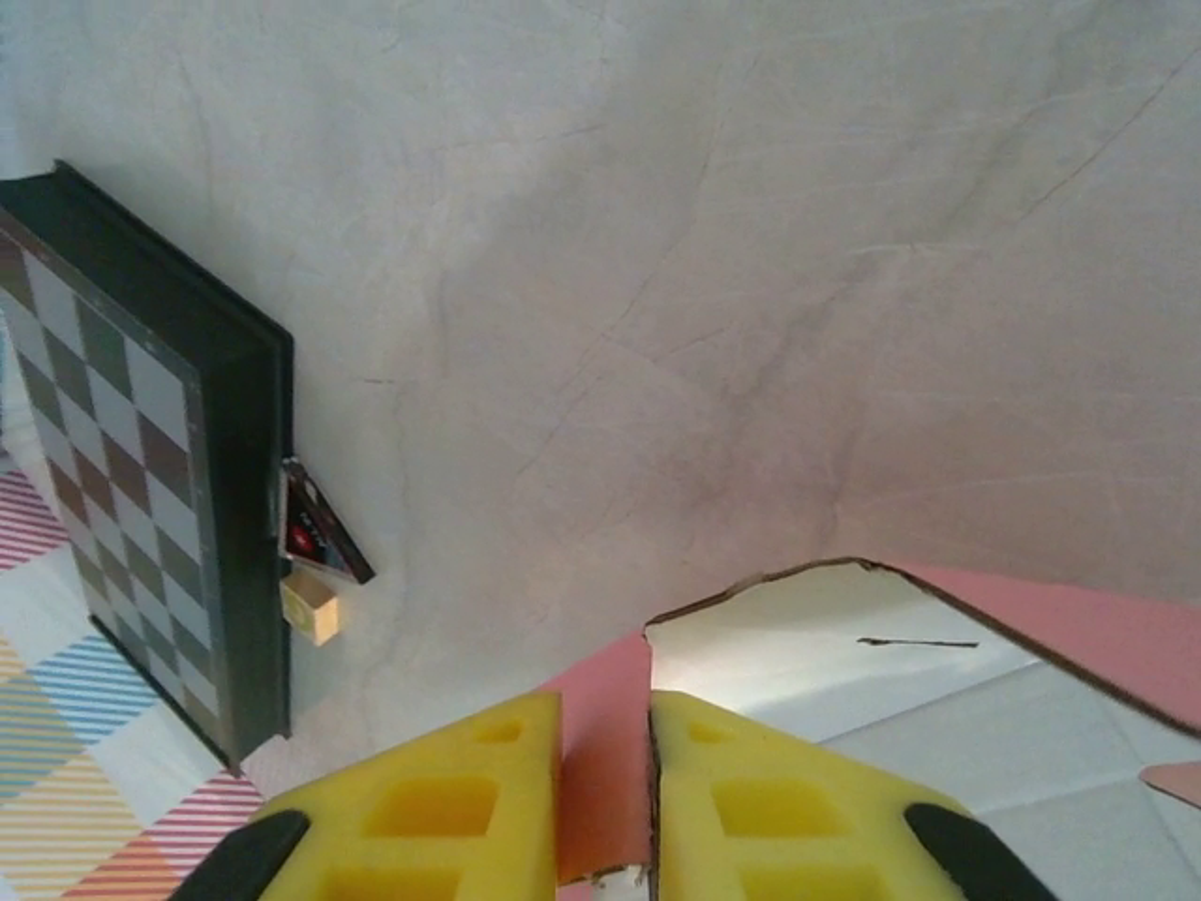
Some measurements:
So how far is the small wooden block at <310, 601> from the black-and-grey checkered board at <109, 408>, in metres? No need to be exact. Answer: 0.14
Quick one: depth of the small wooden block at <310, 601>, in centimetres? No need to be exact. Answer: 39
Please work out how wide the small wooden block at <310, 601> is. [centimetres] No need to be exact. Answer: 4
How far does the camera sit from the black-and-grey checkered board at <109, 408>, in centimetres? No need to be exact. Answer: 36
